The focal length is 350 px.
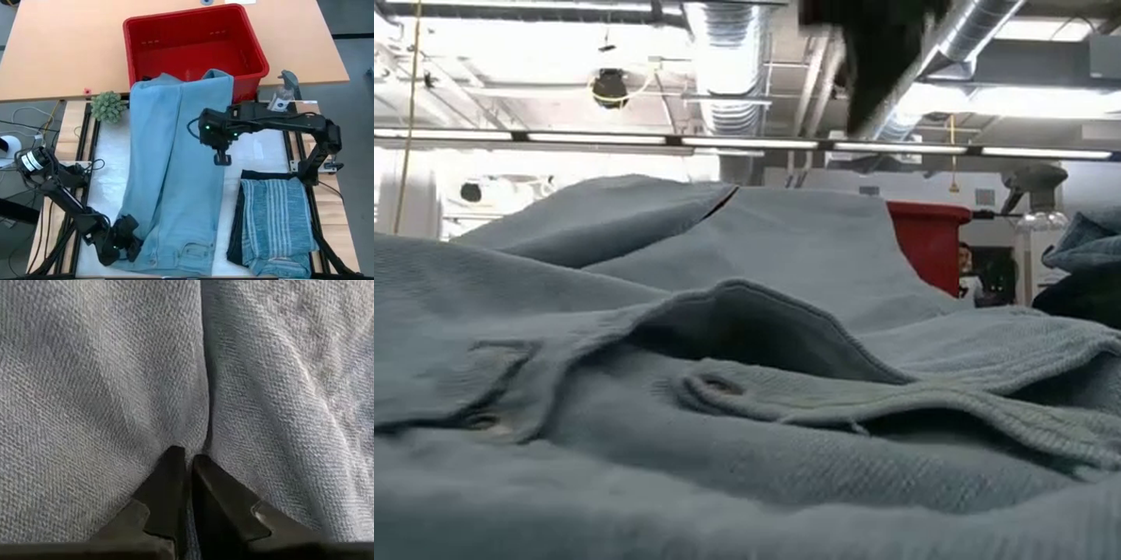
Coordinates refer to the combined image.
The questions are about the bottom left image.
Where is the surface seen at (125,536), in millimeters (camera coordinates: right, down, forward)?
(-11, 20, 60)

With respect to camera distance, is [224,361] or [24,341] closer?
[24,341]

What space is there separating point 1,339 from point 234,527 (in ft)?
0.210

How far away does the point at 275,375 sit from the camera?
0.336ft

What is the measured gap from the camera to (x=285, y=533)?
2.47 inches

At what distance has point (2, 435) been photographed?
76 millimetres

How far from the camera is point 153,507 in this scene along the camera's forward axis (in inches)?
2.81

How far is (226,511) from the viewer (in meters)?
0.070

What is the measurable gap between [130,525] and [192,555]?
3.8cm

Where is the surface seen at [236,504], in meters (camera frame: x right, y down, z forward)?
(0.010, 0.018, 0.074)

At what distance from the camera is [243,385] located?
0.108m

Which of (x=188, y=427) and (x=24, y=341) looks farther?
(x=188, y=427)

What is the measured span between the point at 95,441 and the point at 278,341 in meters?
0.059

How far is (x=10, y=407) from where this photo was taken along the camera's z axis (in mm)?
77

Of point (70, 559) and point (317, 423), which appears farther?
point (317, 423)

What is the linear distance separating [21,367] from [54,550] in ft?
0.186

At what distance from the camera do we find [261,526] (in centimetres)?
6.5
